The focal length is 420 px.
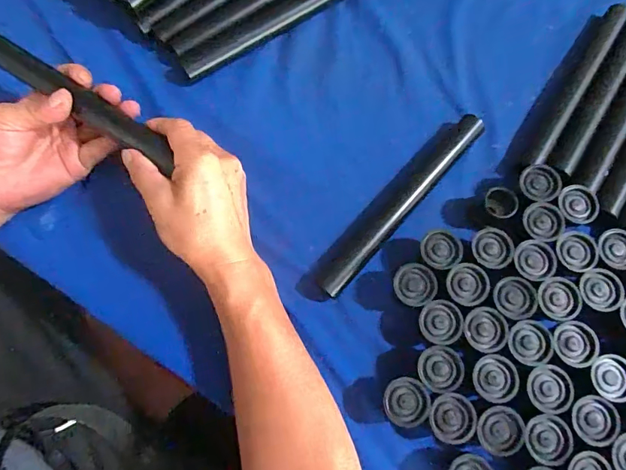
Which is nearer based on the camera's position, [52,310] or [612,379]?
[612,379]

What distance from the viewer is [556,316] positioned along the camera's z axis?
332mm

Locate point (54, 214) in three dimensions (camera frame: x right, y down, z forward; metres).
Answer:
(-0.237, -0.019, 0.407)

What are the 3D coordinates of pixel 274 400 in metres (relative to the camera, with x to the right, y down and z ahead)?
(-0.026, 0.115, 0.297)

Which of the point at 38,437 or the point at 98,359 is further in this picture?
the point at 98,359

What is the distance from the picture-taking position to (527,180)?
367 mm

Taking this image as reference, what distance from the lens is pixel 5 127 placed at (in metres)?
0.357

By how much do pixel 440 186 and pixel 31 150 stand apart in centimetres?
36.9

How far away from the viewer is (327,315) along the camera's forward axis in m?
0.375

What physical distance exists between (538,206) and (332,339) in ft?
0.706

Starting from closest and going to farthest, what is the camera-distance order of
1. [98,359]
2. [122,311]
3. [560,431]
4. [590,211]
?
[560,431], [590,211], [122,311], [98,359]

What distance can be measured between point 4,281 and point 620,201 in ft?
2.065

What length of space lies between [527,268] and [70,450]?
44.7cm

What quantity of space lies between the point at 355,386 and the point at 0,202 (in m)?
0.342

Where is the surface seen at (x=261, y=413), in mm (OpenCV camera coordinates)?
(-35, 122, 294)

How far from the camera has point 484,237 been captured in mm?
357

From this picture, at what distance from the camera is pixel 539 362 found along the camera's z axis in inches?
12.74

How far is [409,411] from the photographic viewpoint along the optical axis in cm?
32.0

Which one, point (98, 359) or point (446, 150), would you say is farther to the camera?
point (98, 359)

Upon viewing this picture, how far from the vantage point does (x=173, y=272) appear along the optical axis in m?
0.394

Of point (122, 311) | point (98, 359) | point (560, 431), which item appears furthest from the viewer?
point (98, 359)

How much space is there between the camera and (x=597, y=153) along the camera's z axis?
378 mm

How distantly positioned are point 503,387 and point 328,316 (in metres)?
0.153
